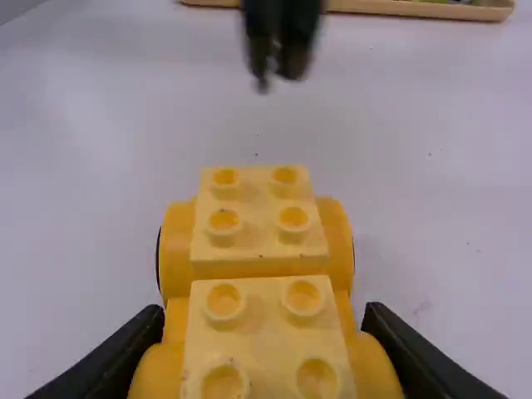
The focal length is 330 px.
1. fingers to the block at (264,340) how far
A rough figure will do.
About 0.03 m
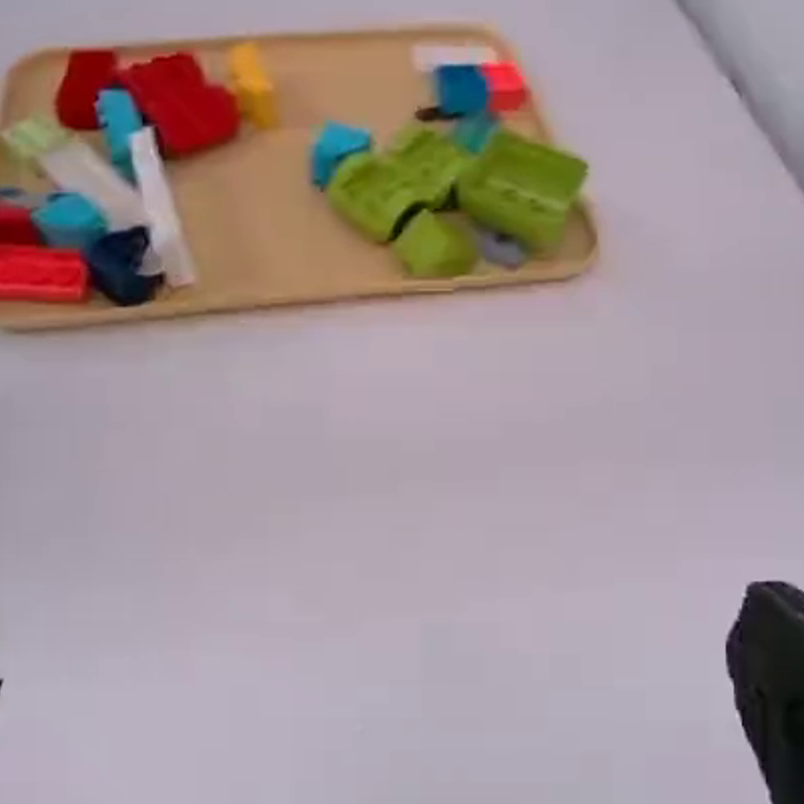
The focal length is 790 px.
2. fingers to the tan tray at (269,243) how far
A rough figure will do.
About 0.41 m
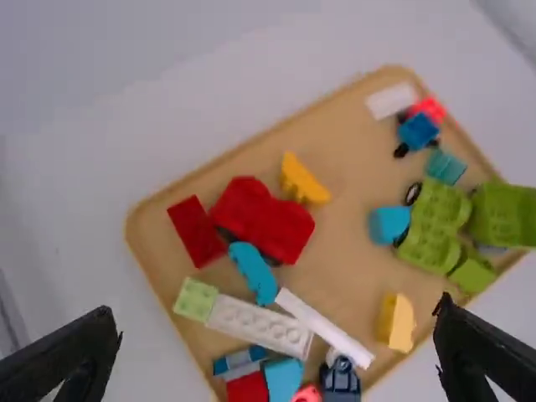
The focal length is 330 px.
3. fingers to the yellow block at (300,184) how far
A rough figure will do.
About 0.23 m
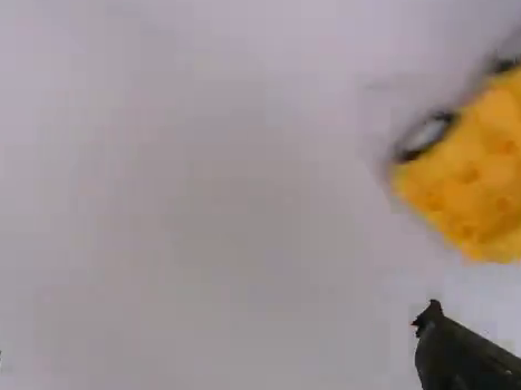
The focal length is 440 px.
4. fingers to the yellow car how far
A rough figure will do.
About 0.13 m
